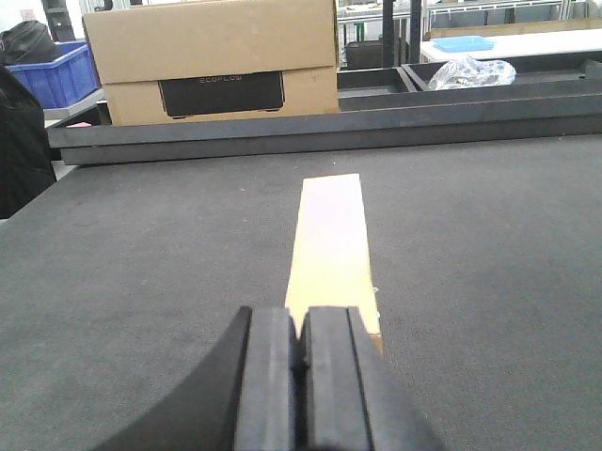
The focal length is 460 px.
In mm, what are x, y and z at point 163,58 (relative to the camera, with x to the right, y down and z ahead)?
(-236, -273, 878)

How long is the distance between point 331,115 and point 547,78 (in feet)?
3.789

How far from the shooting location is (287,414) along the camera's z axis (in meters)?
0.076

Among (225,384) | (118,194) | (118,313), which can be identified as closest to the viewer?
(225,384)

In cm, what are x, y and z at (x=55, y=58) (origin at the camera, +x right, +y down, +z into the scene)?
(-79.7, -49.8, 160.7)

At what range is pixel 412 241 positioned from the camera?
0.602m

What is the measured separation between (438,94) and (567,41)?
1447 mm

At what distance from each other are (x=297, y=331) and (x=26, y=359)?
0.463 m

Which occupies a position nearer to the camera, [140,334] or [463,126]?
[140,334]

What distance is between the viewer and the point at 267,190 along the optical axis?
0.785 m

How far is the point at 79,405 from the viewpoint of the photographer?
406 mm

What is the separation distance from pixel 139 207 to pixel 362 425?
744mm

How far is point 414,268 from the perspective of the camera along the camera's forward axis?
0.546m

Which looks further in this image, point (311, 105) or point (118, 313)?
point (311, 105)

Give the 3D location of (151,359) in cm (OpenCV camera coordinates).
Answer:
(-13.1, 14.9, 44.8)

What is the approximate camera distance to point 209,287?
54.5 centimetres

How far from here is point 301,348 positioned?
3.71 inches

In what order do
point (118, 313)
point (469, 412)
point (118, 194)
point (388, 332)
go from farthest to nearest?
point (118, 194) → point (118, 313) → point (388, 332) → point (469, 412)

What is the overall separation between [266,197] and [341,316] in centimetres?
65.6

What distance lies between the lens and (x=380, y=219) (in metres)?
0.659

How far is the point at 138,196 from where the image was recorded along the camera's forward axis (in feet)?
2.656

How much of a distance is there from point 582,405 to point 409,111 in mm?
617

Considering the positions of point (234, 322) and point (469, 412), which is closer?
point (234, 322)
